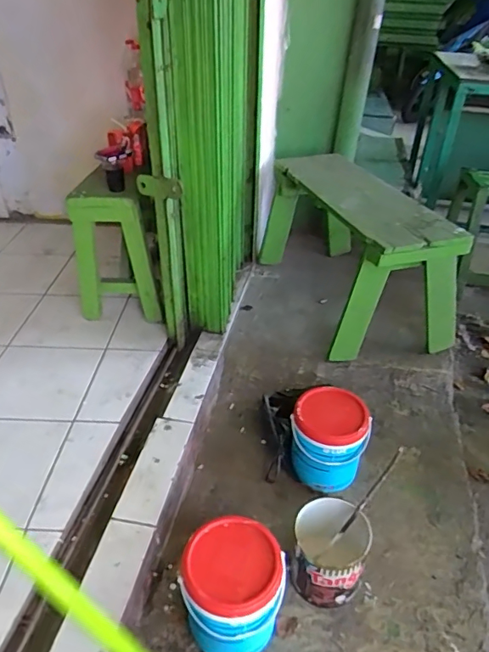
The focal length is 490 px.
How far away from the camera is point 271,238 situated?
6.365 feet

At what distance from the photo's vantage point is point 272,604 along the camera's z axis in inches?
33.22

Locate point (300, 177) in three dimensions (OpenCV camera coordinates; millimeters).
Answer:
(184, -484, 1612)

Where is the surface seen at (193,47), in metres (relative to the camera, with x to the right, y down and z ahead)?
(-0.119, -0.659, 1.166)

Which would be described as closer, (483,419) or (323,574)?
(323,574)

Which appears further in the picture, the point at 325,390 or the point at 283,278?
the point at 283,278

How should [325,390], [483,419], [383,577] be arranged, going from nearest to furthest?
[383,577]
[325,390]
[483,419]

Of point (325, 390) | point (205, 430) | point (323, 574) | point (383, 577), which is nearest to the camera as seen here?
point (323, 574)

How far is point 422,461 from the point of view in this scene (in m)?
1.288

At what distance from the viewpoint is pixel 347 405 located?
1168 millimetres

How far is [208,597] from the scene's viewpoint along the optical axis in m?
0.819

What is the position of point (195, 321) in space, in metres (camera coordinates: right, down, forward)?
(-0.154, -0.015, 1.556)

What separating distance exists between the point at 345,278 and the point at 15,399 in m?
1.116

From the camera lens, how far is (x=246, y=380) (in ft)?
4.892

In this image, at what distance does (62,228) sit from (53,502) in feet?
4.308

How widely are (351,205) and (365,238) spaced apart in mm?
218

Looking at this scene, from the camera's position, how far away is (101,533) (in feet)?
3.352

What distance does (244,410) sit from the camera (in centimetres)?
140.3

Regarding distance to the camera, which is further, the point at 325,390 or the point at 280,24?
the point at 280,24

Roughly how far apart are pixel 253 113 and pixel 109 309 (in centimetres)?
80.7

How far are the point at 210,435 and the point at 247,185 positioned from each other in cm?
92.8

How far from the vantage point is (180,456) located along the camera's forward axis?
1.169m

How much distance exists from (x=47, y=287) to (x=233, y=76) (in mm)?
960
